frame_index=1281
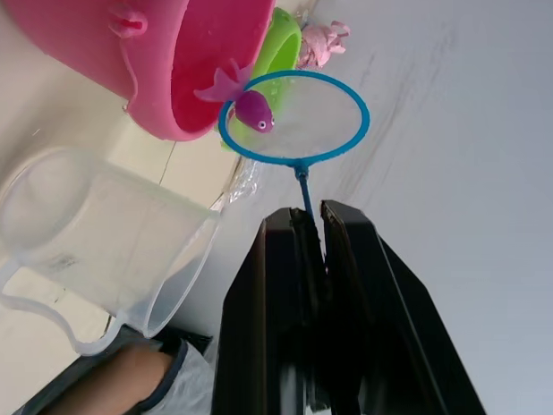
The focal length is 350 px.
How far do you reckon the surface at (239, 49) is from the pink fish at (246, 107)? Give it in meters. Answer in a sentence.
They're about 0.049 meters apart.
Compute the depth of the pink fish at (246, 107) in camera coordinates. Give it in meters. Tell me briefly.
Around 0.184 meters.
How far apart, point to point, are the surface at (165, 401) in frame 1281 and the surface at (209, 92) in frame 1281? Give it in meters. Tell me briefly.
About 0.834 meters.
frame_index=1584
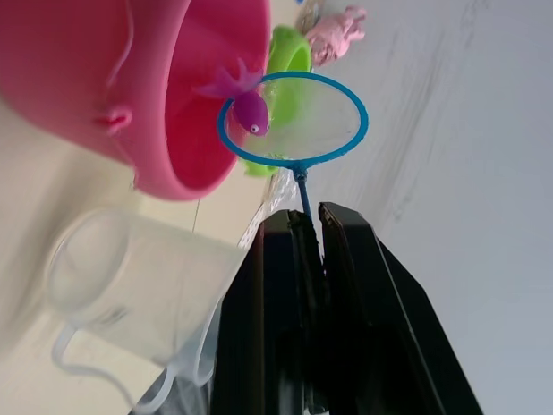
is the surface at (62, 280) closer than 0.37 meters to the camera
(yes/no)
Yes
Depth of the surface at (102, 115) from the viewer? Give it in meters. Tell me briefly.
Roughly 0.125 meters.
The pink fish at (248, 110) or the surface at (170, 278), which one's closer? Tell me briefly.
Closer: the pink fish at (248, 110)
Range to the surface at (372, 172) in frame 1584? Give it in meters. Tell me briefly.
Close to 0.739 meters.
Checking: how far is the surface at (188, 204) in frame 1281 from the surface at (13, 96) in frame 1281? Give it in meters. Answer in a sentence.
The distance is about 0.118 meters.
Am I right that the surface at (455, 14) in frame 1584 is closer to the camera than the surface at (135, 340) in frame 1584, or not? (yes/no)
No
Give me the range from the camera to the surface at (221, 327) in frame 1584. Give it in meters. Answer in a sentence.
The surface at (221, 327) in frame 1584 sits about 0.062 meters away.
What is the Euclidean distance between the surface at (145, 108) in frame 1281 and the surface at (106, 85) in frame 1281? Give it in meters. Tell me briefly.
~0.024 meters
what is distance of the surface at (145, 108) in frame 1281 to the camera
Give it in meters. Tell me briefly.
0.154 meters.
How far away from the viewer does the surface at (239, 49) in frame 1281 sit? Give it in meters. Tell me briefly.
Approximately 0.209 meters.
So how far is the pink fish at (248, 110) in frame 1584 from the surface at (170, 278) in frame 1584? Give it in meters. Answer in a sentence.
The distance is about 0.130 meters.
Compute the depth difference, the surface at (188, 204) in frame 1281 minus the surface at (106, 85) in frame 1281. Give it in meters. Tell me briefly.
0.087 meters behind.
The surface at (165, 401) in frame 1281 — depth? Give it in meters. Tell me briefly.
0.815 meters, roughly.
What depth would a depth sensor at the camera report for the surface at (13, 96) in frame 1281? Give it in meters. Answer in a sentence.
The depth is 0.199 meters.
